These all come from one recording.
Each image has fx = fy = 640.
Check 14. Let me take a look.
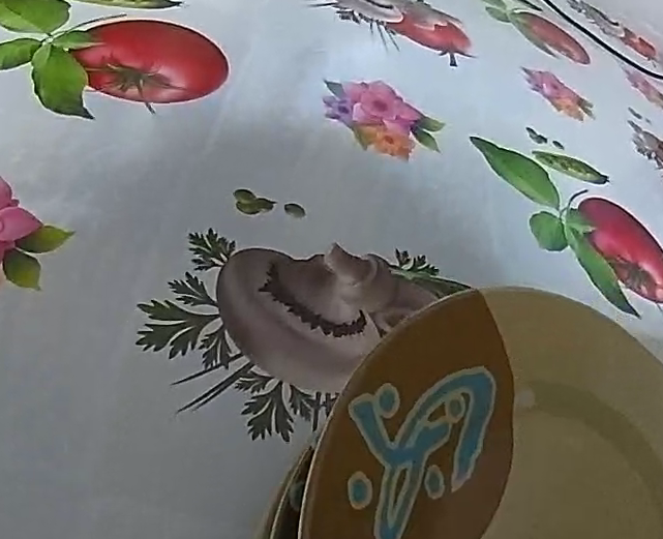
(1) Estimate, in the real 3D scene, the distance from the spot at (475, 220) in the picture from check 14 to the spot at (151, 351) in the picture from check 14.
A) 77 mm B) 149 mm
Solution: B)
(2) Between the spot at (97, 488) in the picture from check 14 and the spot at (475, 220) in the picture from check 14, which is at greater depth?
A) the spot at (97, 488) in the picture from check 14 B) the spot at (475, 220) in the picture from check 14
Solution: B)
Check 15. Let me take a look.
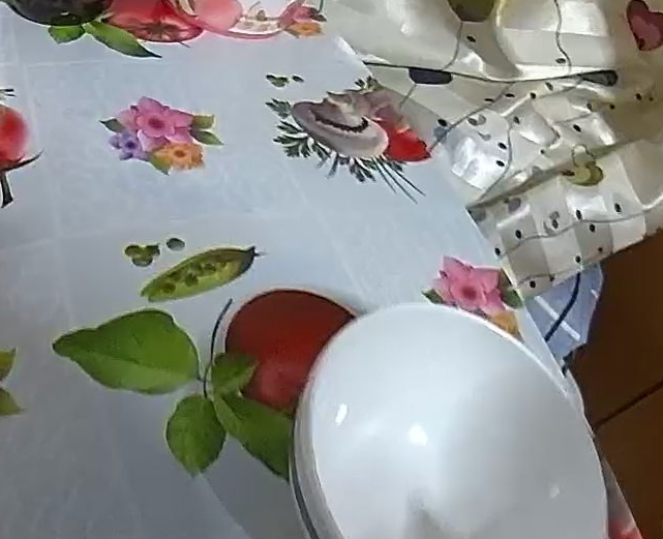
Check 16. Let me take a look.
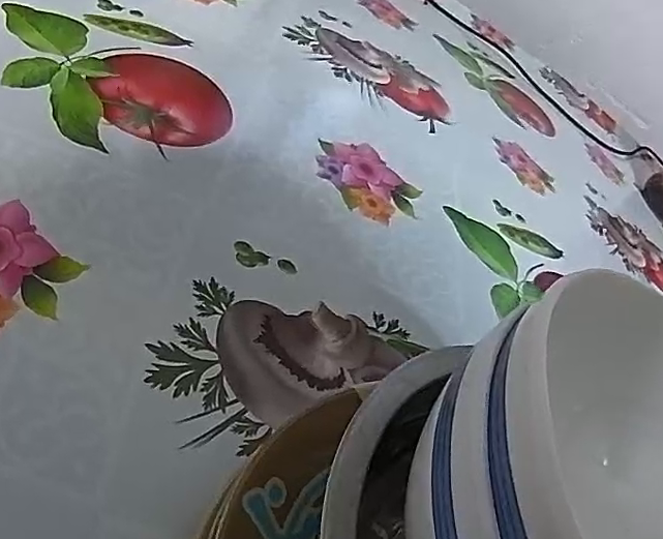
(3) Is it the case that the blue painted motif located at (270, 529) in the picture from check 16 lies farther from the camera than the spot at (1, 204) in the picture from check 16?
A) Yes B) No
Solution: B)
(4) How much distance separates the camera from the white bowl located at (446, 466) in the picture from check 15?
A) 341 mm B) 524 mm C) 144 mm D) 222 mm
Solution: D)
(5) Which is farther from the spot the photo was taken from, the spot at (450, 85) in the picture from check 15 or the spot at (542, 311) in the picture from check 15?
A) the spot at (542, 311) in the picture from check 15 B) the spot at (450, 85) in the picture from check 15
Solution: A)
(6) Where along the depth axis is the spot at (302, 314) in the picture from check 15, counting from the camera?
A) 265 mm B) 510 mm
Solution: A)
